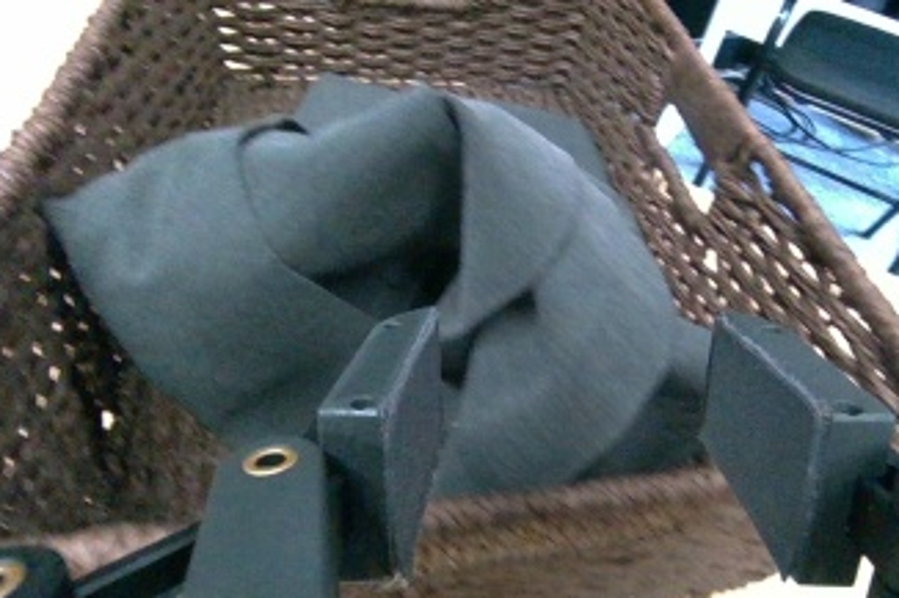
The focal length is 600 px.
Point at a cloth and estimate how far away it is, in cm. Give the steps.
Pixel: (277, 230)
Endpoints: (65, 245), (689, 323)
Size in pixels = √((689 - 65)² + (323 - 245)²) = 629 px
Physical size ≈ 19.3 cm
Depth = focal length × physical size / size in pixels = 600 × 19.3 / 629 = 18.4 cm
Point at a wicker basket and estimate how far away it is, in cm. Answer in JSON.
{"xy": [70, 458], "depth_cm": 18.6}
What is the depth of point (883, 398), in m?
0.192
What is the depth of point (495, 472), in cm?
17.6
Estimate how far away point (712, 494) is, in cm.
14.3
